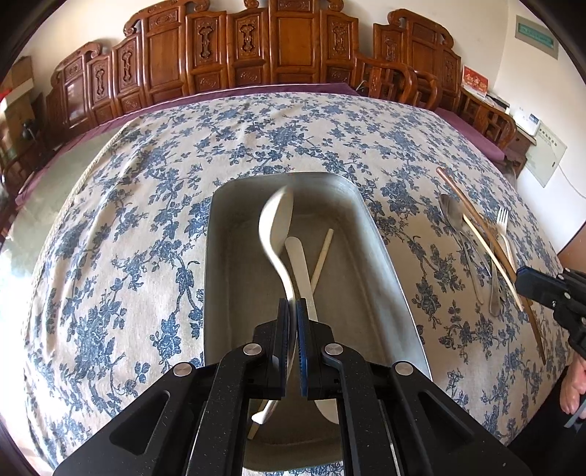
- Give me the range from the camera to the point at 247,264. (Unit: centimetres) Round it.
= 20
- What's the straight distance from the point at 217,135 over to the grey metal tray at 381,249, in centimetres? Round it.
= 34
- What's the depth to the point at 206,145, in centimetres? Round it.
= 32
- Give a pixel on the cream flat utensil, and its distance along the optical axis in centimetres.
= 299,264, 18 cm
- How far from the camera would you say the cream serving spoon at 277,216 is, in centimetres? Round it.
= 16
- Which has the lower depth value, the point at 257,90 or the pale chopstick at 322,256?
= pale chopstick at 322,256
